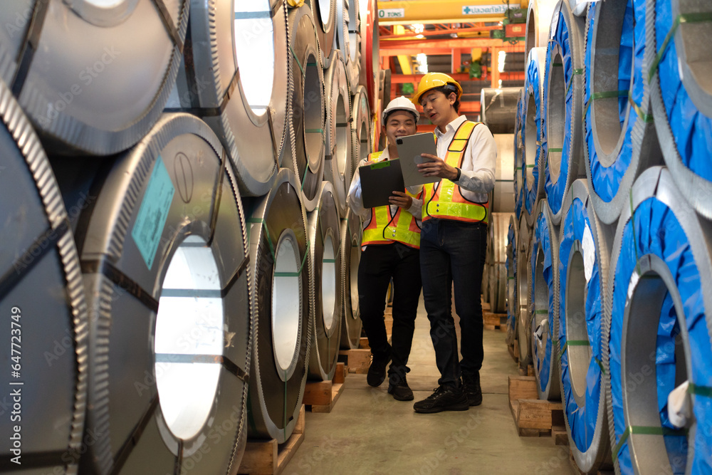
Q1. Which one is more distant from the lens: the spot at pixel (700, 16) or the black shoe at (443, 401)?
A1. The black shoe at (443, 401)

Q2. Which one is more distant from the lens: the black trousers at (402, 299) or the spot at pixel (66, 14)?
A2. The black trousers at (402, 299)

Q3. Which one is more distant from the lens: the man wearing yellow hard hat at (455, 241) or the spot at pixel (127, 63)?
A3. The man wearing yellow hard hat at (455, 241)

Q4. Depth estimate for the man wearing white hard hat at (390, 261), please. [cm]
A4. 492.6 centimeters

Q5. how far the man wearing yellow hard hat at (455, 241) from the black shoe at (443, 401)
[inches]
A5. 32.7 inches

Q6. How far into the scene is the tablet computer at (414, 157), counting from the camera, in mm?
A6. 4346 millimeters

